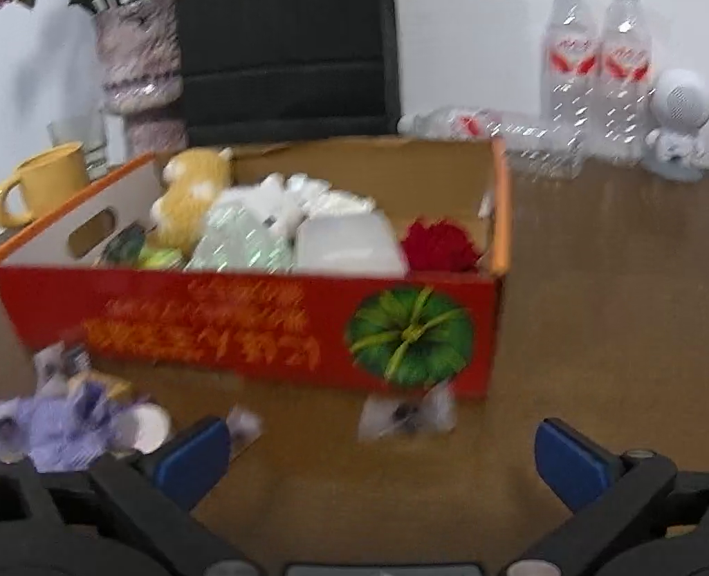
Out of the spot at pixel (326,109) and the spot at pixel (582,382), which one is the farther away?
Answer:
The spot at pixel (326,109).
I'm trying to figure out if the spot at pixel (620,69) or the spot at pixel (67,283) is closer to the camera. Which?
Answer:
The spot at pixel (67,283).
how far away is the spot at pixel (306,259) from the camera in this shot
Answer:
30.7 cm.
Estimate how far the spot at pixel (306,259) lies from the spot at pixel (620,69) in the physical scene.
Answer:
44.1 cm.
